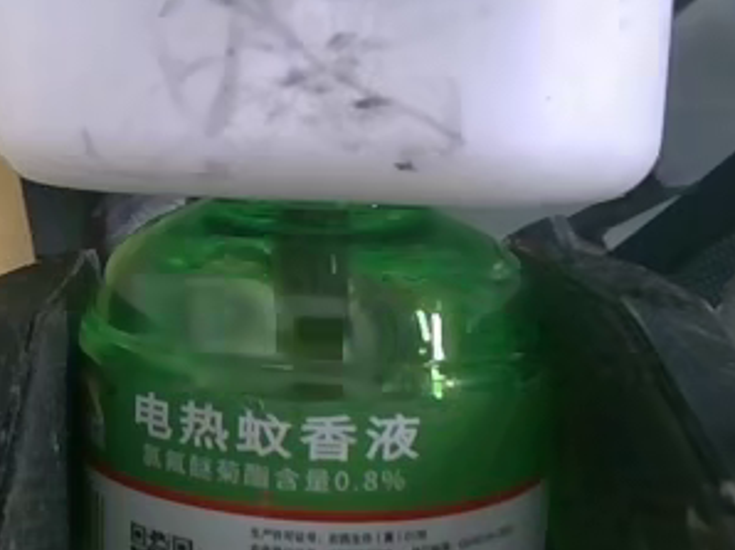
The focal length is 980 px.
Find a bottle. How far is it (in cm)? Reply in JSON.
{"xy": [314, 393], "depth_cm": 7.0}
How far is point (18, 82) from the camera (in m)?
0.07
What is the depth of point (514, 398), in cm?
7.4
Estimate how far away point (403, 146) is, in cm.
6.6
